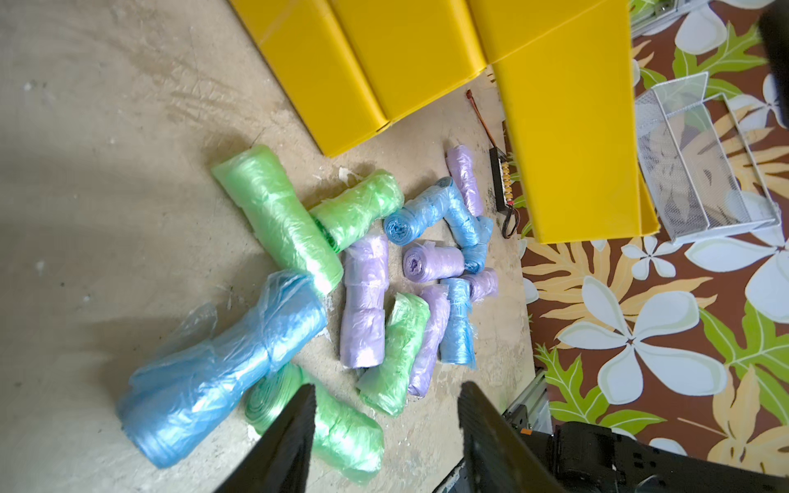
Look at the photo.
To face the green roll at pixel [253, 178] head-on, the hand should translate 3.3 inches to the left and 1.7 inches up.
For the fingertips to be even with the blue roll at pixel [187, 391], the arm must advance 0.9 inches.
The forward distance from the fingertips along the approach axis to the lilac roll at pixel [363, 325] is 4.2 inches.
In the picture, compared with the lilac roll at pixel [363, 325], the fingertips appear lower.
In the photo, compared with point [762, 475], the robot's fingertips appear higher.
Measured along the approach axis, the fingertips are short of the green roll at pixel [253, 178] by 4.1 inches.
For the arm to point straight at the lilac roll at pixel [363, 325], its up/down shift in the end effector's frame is 2.7 inches down.
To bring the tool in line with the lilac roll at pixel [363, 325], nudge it left.
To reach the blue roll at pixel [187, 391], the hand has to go left.
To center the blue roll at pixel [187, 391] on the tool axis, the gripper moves 3.7 inches to the left and 1.0 inches down.
